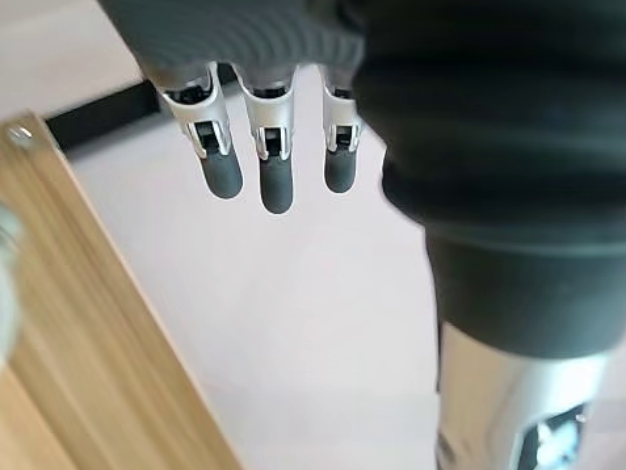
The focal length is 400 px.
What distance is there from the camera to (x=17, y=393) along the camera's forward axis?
0.472 ft

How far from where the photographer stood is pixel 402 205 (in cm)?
6.4

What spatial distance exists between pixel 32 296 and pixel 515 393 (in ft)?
0.555

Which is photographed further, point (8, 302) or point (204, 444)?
point (204, 444)

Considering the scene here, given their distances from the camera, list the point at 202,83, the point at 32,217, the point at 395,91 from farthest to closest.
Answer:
1. the point at 32,217
2. the point at 202,83
3. the point at 395,91

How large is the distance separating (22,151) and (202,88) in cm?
10.0

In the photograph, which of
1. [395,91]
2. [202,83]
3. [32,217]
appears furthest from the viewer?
[32,217]

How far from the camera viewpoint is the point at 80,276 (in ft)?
0.535

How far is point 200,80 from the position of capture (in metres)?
0.116

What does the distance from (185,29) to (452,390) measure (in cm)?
7.8

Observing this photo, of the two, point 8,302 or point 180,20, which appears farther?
point 8,302

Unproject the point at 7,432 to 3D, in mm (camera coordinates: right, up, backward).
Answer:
(-115, -74, -141)

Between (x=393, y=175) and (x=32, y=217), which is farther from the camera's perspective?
(x=32, y=217)

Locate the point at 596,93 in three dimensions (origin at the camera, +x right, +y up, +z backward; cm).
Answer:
(3.0, 1.5, -4.3)

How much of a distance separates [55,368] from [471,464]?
15.2 cm

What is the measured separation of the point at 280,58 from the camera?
0.069 meters

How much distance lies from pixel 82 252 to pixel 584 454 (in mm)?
492

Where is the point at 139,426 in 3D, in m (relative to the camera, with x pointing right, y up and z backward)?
(-0.074, -0.081, -0.162)

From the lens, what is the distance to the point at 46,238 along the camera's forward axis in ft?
0.536

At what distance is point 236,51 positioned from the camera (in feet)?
0.229

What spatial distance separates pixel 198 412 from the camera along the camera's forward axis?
17.6cm

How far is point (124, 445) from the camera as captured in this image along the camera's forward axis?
158mm
